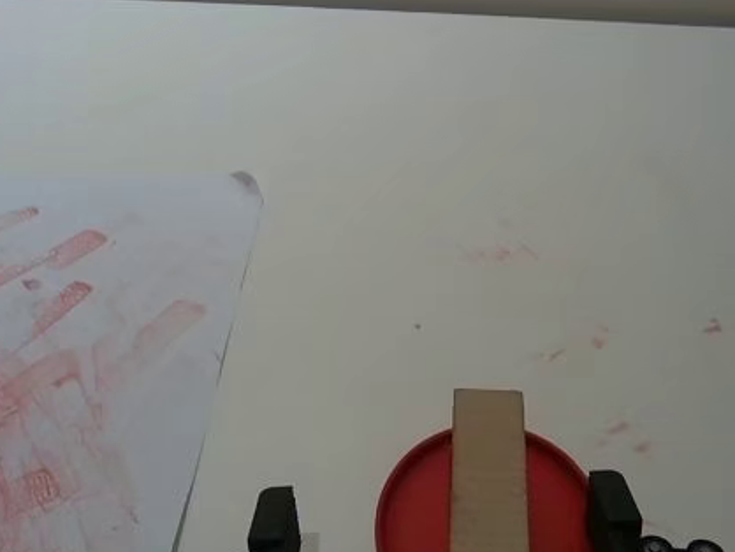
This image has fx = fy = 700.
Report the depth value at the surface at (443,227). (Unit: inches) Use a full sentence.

The surface at (443,227) has a depth from the camera of 11.1 inches.

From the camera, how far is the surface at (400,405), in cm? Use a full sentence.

Seen from the camera, the surface at (400,405) lies at a depth of 22.9 centimeters.

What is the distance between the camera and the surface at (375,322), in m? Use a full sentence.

From the viewpoint of this photo, the surface at (375,322) is 0.254 meters away.

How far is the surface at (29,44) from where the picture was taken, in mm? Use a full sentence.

The camera is separated from the surface at (29,44) by 376 millimeters.

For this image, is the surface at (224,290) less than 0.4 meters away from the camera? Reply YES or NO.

YES

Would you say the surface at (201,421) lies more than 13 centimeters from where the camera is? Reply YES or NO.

YES

